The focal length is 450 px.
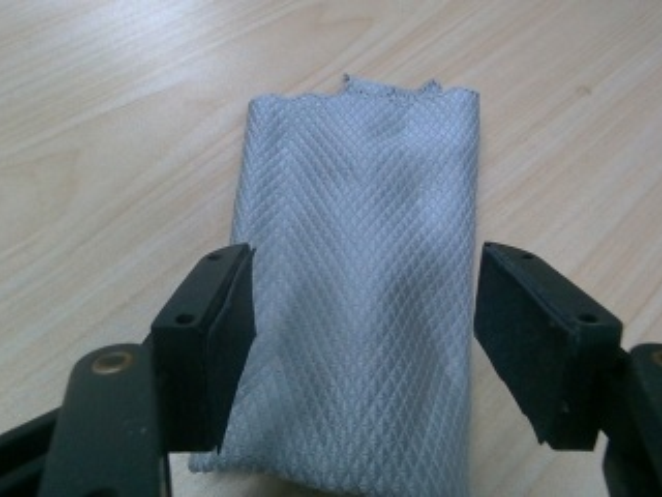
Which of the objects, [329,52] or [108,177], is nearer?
[108,177]

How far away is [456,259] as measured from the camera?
136 millimetres

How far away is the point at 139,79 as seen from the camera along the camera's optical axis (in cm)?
17.7

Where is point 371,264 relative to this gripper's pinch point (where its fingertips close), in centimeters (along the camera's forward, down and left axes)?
(1.5, -0.3, -0.4)

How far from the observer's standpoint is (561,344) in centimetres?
6.9

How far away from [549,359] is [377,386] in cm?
5.1

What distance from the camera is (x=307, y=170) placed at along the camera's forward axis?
5.81 inches

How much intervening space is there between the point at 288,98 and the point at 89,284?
0.302ft

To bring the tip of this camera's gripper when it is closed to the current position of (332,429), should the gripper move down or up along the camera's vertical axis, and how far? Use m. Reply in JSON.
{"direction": "down", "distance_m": 0.037}

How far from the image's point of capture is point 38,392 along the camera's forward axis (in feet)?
0.404

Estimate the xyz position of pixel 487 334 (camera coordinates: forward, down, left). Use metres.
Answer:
(0.095, 0.018, -0.033)

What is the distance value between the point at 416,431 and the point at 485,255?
0.048 meters

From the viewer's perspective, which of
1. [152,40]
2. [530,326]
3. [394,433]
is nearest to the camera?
[530,326]

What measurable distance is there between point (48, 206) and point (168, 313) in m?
0.109

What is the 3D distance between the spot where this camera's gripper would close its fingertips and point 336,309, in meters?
0.015

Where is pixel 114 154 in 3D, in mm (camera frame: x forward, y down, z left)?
(160, -34, 78)

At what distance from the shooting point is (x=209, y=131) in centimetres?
16.6

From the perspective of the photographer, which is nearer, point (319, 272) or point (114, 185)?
point (319, 272)

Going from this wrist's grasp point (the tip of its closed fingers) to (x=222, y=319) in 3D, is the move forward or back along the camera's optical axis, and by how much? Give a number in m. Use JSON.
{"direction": "back", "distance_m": 0.039}

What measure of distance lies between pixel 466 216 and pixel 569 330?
0.079m

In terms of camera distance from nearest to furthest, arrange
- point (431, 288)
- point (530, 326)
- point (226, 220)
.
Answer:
1. point (530, 326)
2. point (431, 288)
3. point (226, 220)

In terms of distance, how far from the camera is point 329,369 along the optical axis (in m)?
0.118

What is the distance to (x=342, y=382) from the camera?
11.6 cm

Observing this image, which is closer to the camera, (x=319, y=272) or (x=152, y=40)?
(x=319, y=272)

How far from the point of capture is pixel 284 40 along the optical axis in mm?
190

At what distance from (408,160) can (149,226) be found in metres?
0.088

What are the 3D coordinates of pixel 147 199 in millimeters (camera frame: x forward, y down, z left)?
(152, -17, 63)
